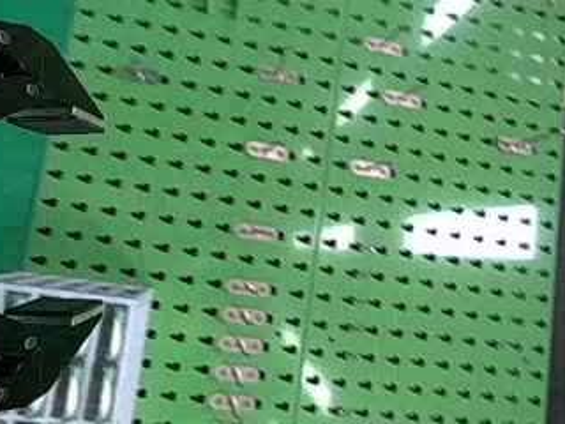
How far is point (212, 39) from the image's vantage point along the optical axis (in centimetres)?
70.4

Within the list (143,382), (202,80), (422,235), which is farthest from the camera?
(422,235)

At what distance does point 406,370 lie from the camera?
2.353 ft

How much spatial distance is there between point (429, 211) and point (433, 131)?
6.24 inches

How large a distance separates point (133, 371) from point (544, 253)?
0.805m

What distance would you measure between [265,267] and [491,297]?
45.1 centimetres

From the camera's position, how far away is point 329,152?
724mm

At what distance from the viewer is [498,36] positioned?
0.809 metres

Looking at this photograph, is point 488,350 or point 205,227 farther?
point 488,350

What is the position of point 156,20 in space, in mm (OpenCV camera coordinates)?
(-233, -353, 690)

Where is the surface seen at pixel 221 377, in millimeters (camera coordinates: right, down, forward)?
(-107, 288, 655)

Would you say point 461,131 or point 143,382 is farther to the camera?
point 461,131

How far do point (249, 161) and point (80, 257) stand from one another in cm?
33.7

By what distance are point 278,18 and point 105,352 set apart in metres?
0.646

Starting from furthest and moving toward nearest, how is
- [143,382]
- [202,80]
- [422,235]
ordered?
[422,235], [202,80], [143,382]

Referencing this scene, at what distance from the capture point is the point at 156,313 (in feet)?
2.114

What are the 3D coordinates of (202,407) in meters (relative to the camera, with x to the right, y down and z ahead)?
(-0.139, 0.336, 0.645)

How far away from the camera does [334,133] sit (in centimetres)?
73.0

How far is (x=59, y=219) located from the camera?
0.628m

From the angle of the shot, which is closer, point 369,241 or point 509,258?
point 369,241

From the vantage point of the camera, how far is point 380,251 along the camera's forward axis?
0.739 metres

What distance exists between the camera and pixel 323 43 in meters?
0.742

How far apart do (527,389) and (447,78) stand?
0.632 m
